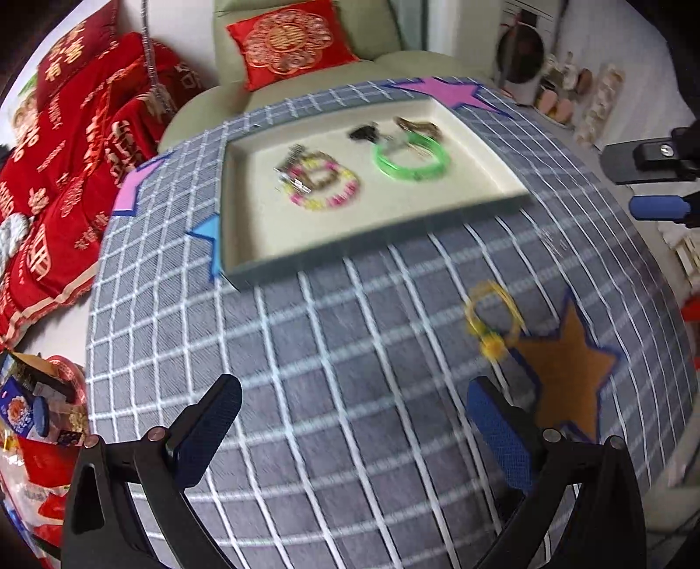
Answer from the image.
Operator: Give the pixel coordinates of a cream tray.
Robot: column 376, row 244
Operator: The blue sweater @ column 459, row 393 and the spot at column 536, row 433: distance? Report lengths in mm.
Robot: no blue sweater in view
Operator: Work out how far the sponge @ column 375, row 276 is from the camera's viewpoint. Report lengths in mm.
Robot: sponge not visible
